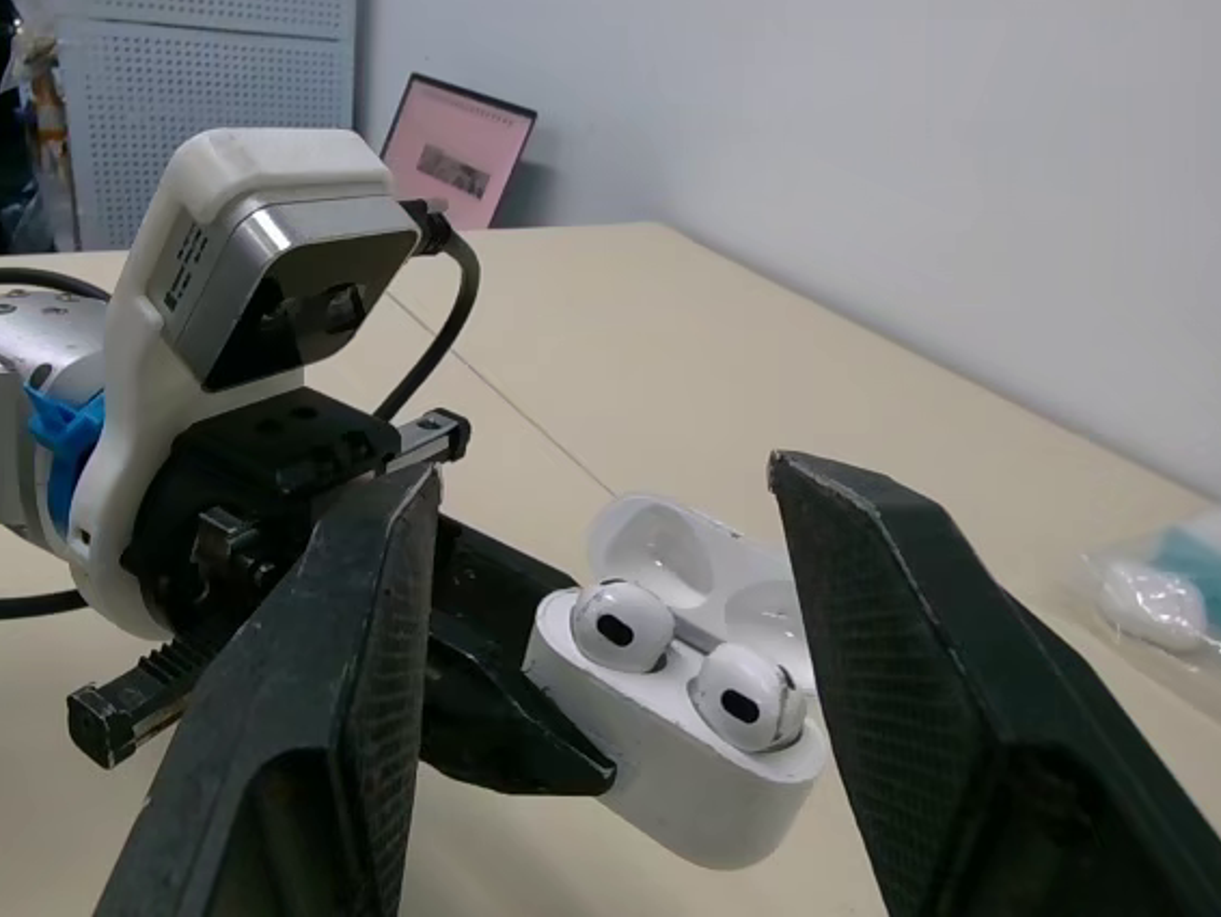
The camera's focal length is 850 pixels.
Can you estimate how wide the white earbud at 620,620 actually is? (in centimeters) Format: JSON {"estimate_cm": 1.6}
What's the distance from my viewpoint to the white earbud at 620,620? (in centimeters) Format: JSON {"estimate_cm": 13.8}
